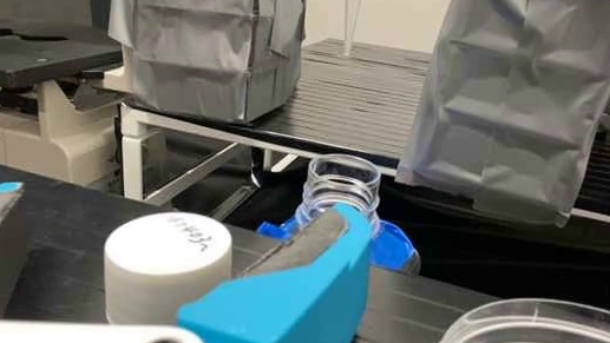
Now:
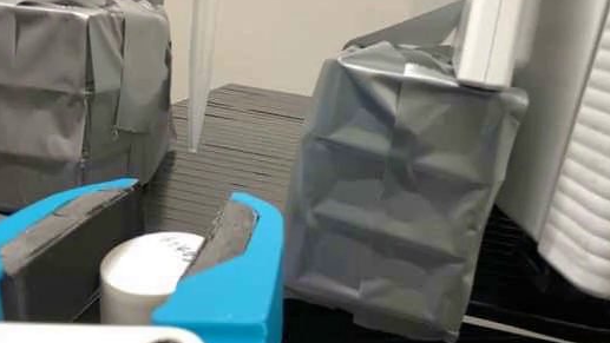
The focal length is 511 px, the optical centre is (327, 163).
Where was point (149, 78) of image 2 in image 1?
[291, 10]
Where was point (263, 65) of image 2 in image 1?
[362, 19]
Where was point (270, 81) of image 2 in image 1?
[368, 35]
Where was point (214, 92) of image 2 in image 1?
[318, 44]
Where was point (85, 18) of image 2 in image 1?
out of view
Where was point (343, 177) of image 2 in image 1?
[473, 75]
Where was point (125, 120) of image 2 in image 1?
[276, 44]
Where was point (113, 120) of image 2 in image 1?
[268, 42]
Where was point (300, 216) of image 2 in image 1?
[433, 110]
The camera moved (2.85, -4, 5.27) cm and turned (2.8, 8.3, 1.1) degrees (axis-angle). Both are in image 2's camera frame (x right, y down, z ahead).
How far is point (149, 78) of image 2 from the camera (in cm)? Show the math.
In image 1: (291, 10)
Lens distortion: small
Corrected for the turn = (291, 10) rotated by (-2.8, -8.3, -1.1) degrees = (214, 35)
Shift in x = 214 - 149 = 65 px
Pixels from centre = 214 - 327 = -113 px
Depth = (focal length × move right - pixels from centre × move ahead) / shift = (511 × 2.85 - (-113) × 5.27) / 65 = (1456.35 - (-595.51)) / 65 = 2051.86 / 65 = 31.6 cm
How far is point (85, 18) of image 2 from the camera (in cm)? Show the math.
In image 1: out of view, so can't triangulate
Estimated depth ≈ 25.9 cm
